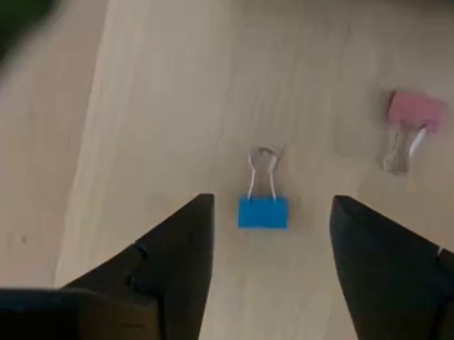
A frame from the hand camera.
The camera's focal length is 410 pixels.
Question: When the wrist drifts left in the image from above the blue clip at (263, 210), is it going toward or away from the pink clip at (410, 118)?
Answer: away from

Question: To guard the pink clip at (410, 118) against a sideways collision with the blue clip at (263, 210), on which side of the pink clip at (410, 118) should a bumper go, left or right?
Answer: left

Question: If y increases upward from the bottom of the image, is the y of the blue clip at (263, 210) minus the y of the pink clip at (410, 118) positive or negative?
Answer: negative

